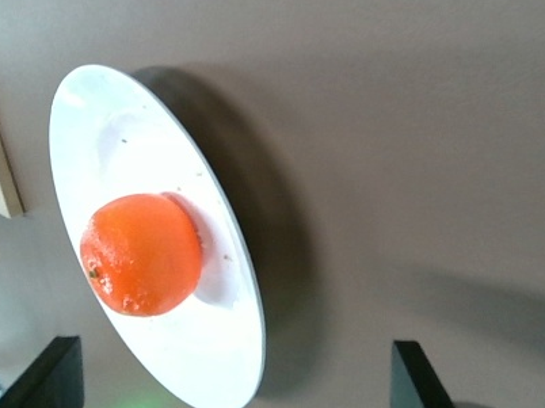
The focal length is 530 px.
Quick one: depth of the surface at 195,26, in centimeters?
Approx. 25.2 cm

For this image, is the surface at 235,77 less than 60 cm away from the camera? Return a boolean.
True

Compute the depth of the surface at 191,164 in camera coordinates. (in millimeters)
Approx. 289 mm

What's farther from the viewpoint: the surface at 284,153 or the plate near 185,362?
The plate near 185,362

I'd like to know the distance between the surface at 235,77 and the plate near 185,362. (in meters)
Approx. 0.201 m

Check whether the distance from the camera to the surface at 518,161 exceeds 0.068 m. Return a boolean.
True

